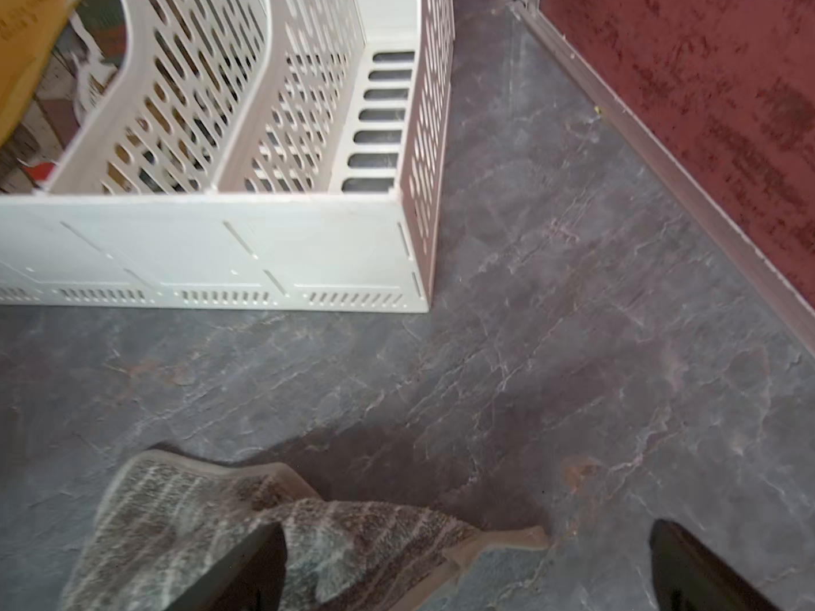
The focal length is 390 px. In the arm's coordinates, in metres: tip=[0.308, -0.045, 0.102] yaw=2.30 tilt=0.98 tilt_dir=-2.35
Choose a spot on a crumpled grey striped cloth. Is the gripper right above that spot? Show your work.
Crumpled grey striped cloth: pixel (203, 527)
Going straight down, the gripper lands at: (479, 552)
Gap right in the picture ≈ -0.104 m
Gap up in the picture ≈ 0.006 m
Picture right, in the arm's axes = (cos(yaw), sin(yaw)) = (cos(2.30), sin(2.30)) = (-0.666, 0.746)
Picture up, in the arm's axes = (-sin(yaw), cos(yaw)) = (-0.746, -0.666)
Move = gap right · picture right + gap up · picture up = -0.104 · (-0.666, 0.746) + 0.006 · (-0.746, -0.666) = (0.065, -0.082) m
Goal = tip + move = (0.308, -0.045) + (0.065, -0.082) = (0.373, -0.127) m
Distance to move = √(0.065² + (-0.082)²) = 0.105 m
Lined up (within 0.02 m)? 0.105 ≥ 0.02, so no
